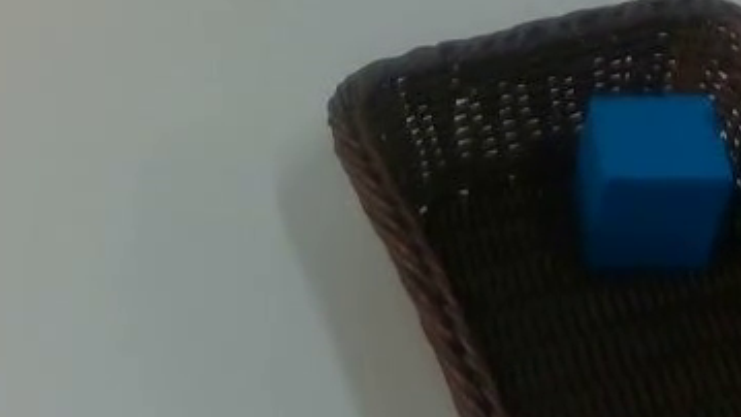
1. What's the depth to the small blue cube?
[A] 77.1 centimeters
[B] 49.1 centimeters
B
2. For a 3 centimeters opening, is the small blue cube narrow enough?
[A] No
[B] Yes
A
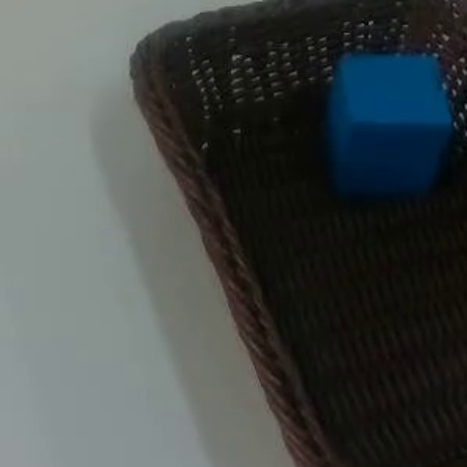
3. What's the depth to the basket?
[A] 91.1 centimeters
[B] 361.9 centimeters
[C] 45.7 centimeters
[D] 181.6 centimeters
C
